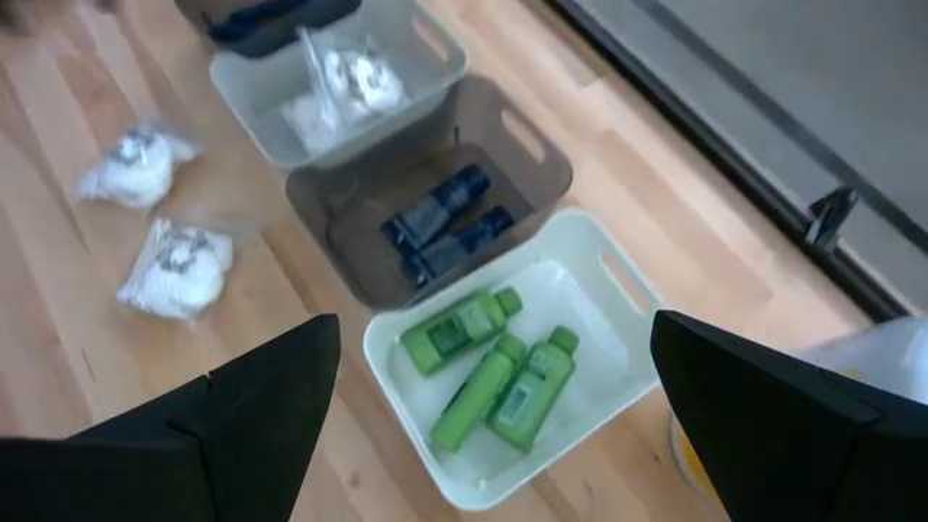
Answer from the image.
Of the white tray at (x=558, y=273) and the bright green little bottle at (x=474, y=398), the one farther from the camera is the white tray.
